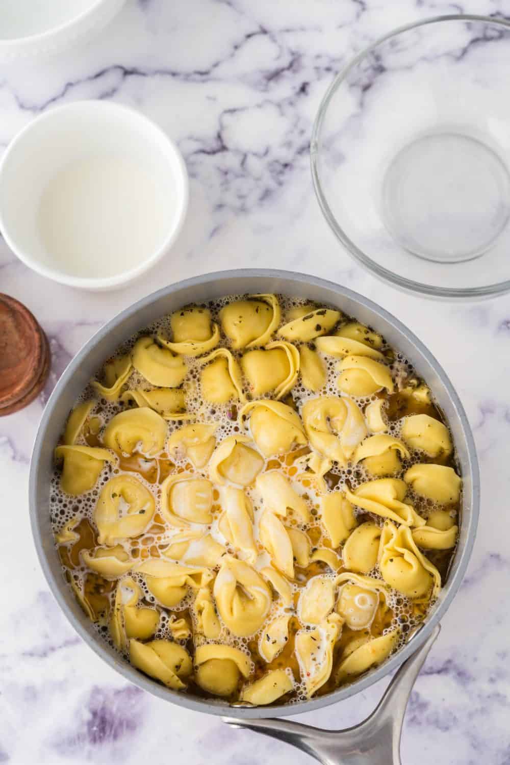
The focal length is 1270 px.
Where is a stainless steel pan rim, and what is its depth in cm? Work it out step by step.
Pixel: (200, 290)
Edges: (41, 559), (454, 391)
Apparent span = √((454 - 41)² + (559 - 391)²) = 446 px
Real span ≈ 23.4 cm
Distance from the camera = focal length · real span / apparent span = 1270 · 23.4 / 446 = 66.6 cm
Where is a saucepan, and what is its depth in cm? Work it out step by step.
Pixel: (408, 656)
Edges: (163, 288), (381, 763)
Apparent span = √((381 - 163)² + (763 - 288)²) = 523 px
Real span ≈ 27.7 cm
Distance from the camera = focal length · real span / apparent span = 1270 · 27.7 / 523 = 67.3 cm
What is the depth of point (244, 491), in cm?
70.7
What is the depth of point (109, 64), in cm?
75.5
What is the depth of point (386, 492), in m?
0.692
